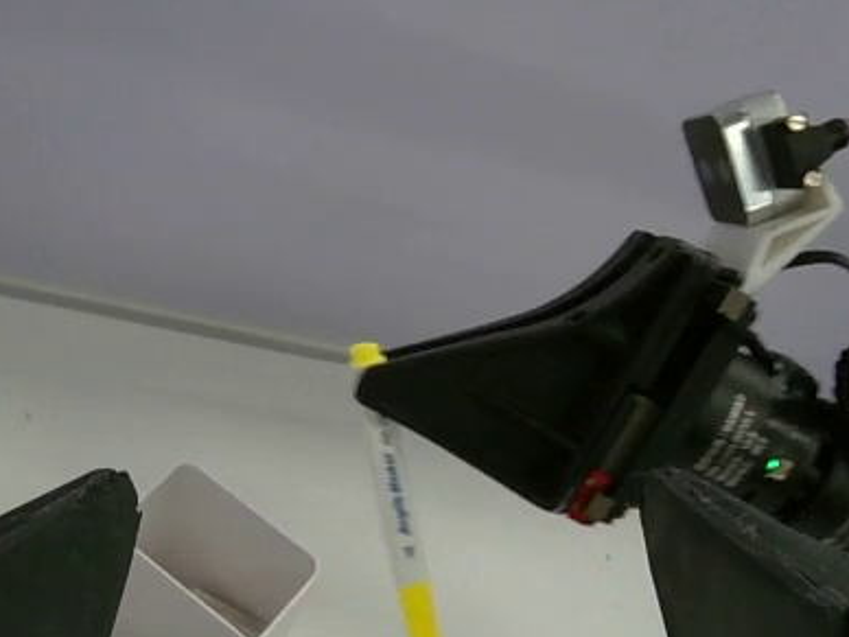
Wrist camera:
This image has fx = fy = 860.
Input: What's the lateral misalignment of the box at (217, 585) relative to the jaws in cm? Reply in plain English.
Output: Close to 10.3 cm left.
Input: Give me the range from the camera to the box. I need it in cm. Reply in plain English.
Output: Around 46.4 cm.
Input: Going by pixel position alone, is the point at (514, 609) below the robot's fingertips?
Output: Yes.
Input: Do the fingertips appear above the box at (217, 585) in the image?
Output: Yes.
